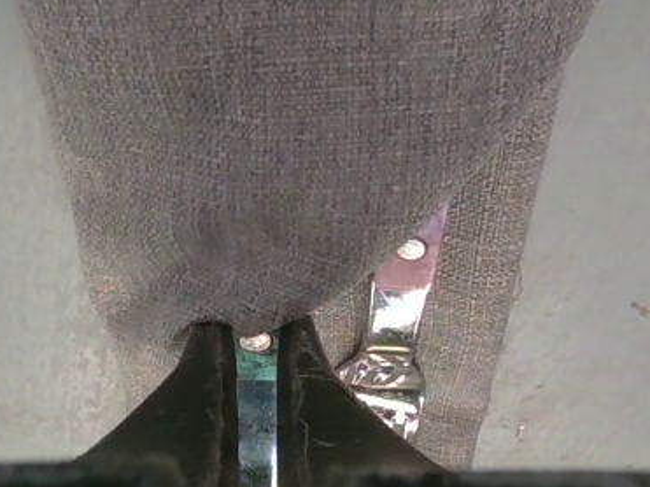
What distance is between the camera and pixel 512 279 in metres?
0.179

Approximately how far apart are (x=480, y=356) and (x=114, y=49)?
0.398 ft

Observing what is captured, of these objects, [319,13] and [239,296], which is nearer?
[319,13]

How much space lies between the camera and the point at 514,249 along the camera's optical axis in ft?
0.566

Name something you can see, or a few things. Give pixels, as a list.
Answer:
- knife [256, 431]

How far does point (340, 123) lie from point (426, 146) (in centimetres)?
1.6

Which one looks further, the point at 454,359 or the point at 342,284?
the point at 454,359

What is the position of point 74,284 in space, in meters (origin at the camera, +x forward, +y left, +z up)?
(0.172, 0.059, -0.010)

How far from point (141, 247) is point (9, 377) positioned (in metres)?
0.080

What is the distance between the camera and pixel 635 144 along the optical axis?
0.527 ft

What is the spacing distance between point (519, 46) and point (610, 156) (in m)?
0.052

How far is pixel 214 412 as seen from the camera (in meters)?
0.093

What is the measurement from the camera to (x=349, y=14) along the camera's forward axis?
0.111 meters

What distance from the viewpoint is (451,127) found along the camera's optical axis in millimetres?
126

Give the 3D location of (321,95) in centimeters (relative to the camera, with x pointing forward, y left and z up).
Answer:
(11.8, 0.1, 2.3)

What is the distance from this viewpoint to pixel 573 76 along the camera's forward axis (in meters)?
0.148

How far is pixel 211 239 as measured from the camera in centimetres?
13.0

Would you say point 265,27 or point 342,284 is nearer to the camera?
point 265,27
